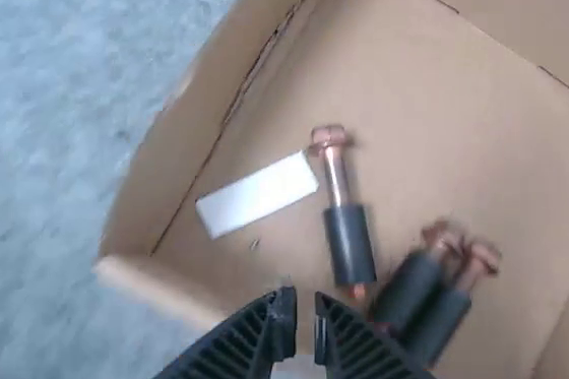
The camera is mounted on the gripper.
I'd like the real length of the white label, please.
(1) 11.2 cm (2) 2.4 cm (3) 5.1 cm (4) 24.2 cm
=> (3) 5.1 cm
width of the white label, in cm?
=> 1.9 cm
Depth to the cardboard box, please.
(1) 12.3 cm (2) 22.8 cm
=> (2) 22.8 cm
